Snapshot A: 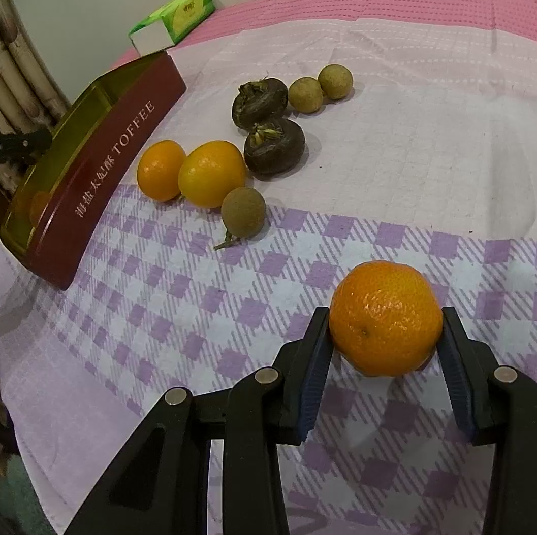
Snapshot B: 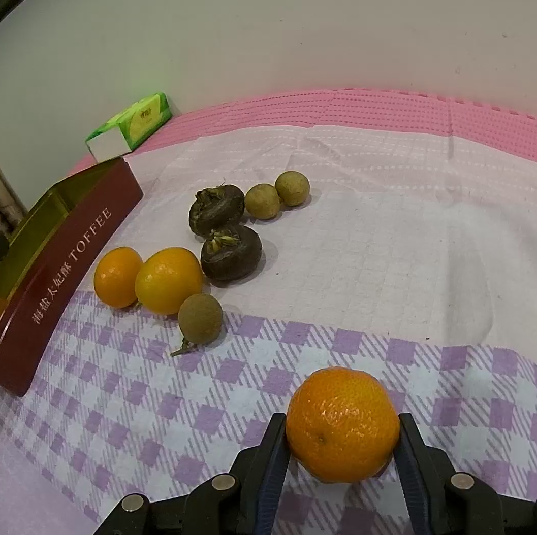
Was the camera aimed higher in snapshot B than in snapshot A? Yes.
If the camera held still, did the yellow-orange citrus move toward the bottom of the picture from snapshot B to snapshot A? No.
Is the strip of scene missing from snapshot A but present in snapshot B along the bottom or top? Top.
